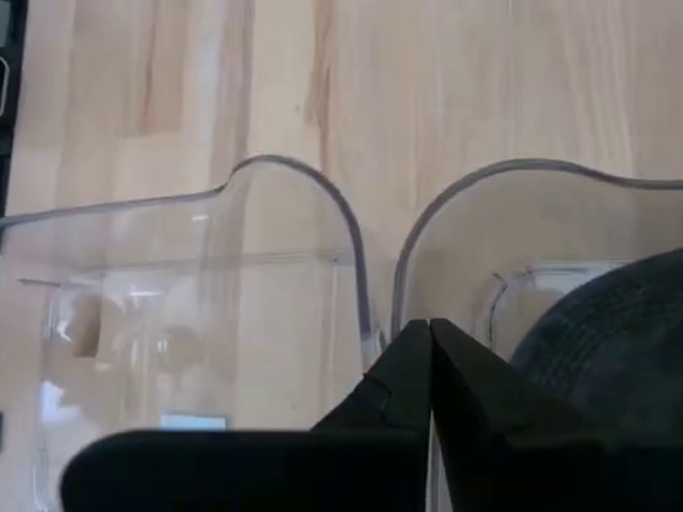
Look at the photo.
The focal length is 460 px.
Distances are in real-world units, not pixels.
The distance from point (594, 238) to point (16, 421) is 34.3 centimeters.
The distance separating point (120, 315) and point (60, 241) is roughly 7.0 centimeters.
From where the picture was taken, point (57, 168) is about 31.2 centimeters away.
